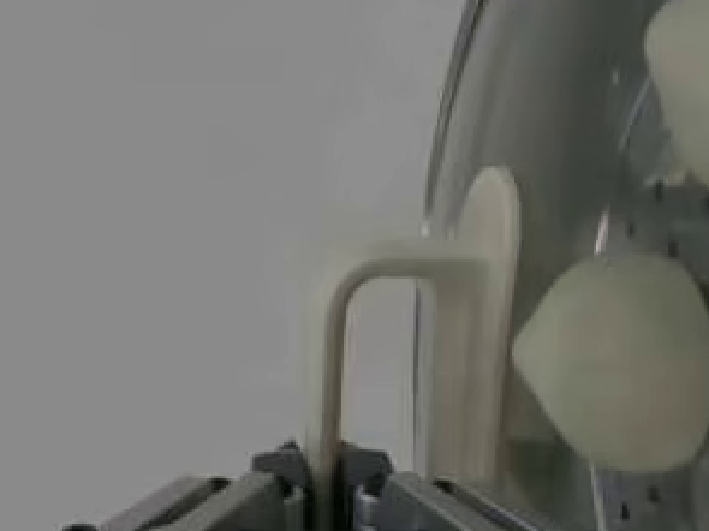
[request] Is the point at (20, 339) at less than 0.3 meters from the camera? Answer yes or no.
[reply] No.
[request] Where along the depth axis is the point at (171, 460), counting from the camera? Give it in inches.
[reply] 19.5 inches.
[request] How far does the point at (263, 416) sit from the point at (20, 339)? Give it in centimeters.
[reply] 15.6 centimeters.
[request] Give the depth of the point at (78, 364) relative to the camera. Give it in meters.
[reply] 0.469 meters.
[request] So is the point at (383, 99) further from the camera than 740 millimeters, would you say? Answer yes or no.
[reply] No.
